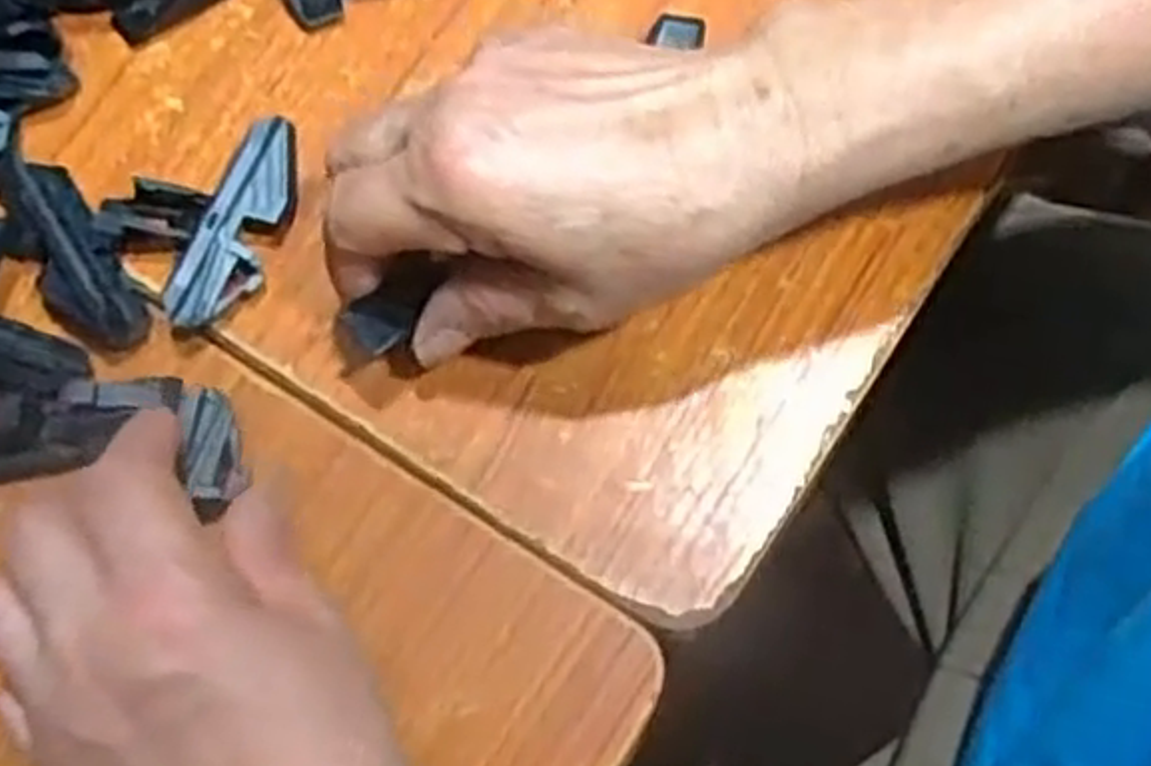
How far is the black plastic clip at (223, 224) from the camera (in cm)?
39.7
